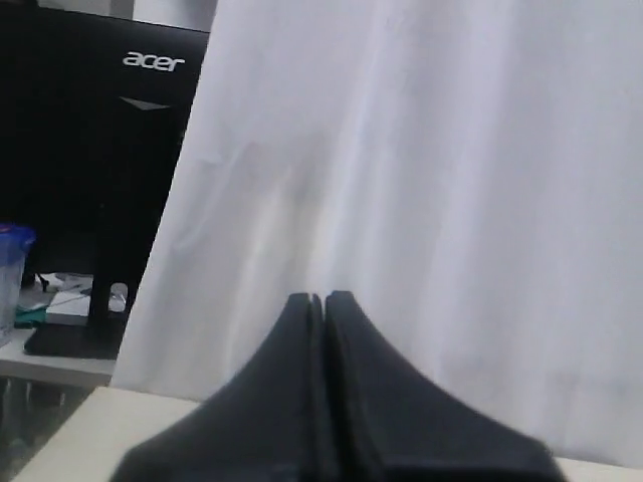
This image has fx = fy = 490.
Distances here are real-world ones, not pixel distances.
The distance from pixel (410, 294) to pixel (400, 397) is 611 millimeters.
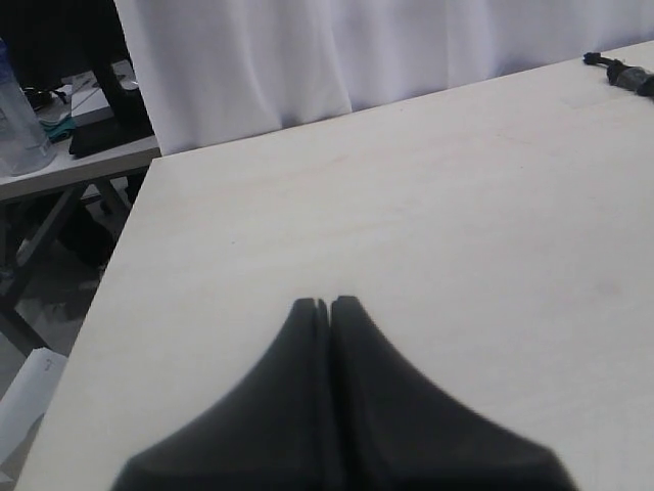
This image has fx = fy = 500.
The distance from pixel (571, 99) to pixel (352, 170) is 257 millimeters.
